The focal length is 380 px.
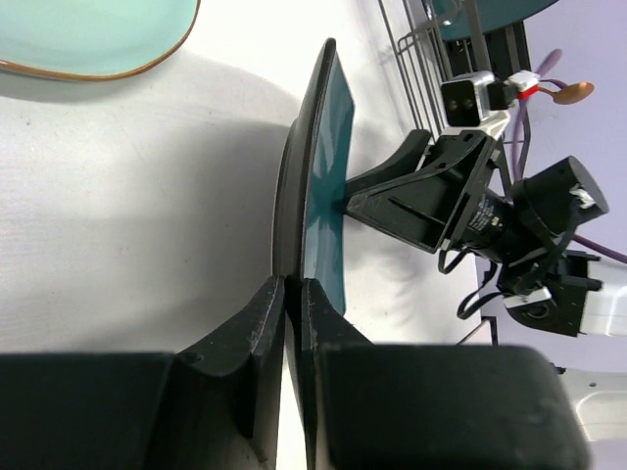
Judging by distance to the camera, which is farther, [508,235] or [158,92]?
[508,235]

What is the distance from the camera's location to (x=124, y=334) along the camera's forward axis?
0.629 ft

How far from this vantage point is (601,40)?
0.64m

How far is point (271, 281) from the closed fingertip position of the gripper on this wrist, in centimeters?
1.6

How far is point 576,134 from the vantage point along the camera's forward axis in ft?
2.17

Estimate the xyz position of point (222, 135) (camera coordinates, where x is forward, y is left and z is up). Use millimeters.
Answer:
(253, 57, 70)

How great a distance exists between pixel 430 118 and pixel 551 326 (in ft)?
1.14

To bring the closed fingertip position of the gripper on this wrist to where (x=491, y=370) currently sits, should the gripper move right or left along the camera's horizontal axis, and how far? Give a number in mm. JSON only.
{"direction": "right", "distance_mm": 21}

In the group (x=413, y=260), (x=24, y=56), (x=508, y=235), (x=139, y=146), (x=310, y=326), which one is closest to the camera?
(x=310, y=326)

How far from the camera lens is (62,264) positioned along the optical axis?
0.563ft

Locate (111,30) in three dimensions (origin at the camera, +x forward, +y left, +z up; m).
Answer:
(0.188, 0.099, 0.105)

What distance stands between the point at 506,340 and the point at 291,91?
678mm

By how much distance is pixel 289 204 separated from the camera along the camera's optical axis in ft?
0.48

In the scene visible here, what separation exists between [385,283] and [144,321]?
278 millimetres

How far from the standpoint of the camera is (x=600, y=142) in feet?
2.11

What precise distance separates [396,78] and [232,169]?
321 millimetres

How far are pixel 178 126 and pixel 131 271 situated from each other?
0.09 meters

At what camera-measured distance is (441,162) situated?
28.5 cm

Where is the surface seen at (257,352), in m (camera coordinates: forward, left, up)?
(0.080, 0.011, -0.023)

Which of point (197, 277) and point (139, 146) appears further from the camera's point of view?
point (197, 277)

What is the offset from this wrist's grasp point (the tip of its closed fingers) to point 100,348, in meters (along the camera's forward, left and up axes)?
(0.032, 0.095, -0.034)

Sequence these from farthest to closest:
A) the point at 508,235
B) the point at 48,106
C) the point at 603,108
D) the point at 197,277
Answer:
the point at 603,108, the point at 508,235, the point at 197,277, the point at 48,106

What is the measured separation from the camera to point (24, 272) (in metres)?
0.16

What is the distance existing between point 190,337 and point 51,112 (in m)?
0.13

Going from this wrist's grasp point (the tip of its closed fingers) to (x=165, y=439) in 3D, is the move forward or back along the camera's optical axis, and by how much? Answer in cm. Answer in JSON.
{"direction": "back", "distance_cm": 11.0}

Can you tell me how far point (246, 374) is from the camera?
2.64 inches

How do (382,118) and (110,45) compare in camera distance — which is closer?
(110,45)
